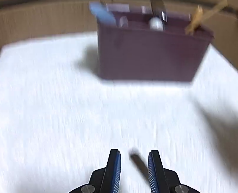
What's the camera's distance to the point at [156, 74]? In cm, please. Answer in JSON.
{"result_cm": 29.3}
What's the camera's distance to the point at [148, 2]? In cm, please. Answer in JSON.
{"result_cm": 40.5}
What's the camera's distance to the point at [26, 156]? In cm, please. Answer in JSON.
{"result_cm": 18.9}
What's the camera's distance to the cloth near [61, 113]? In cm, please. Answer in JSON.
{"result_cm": 24.1}
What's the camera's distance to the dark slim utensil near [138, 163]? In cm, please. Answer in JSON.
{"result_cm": 20.0}
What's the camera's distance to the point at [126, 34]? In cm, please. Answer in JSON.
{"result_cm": 23.9}
